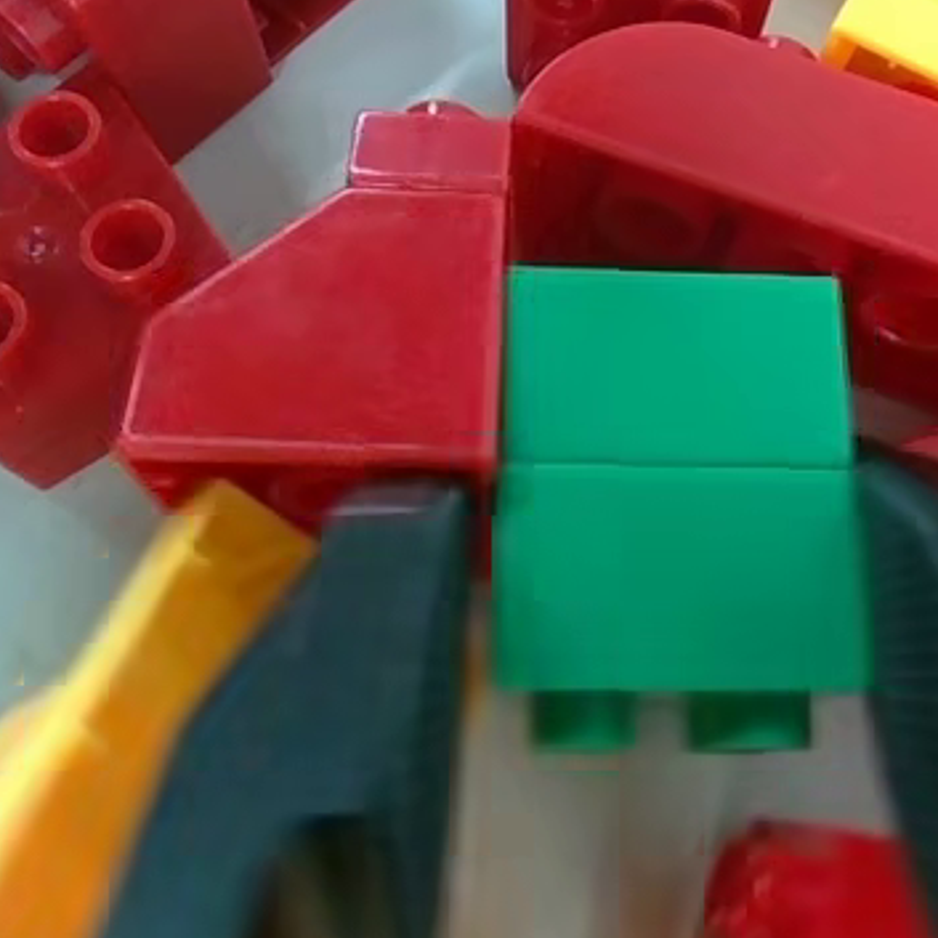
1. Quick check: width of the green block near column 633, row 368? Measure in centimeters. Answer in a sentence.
The estimated width of the green block near column 633, row 368 is 1.8 centimeters.
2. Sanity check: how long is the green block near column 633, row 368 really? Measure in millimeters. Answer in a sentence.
At full length, the green block near column 633, row 368 measures close to 30 millimeters.
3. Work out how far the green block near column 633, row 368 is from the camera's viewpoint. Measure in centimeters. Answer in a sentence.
The estimated depth of the green block near column 633, row 368 from the camera is 9.3 centimeters.
